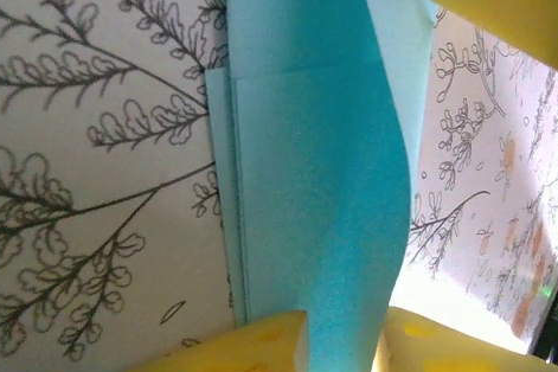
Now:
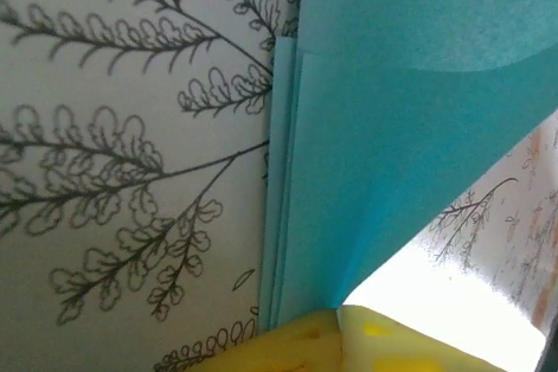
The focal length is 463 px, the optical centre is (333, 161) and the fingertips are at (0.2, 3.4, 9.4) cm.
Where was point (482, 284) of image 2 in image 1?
[455, 298]
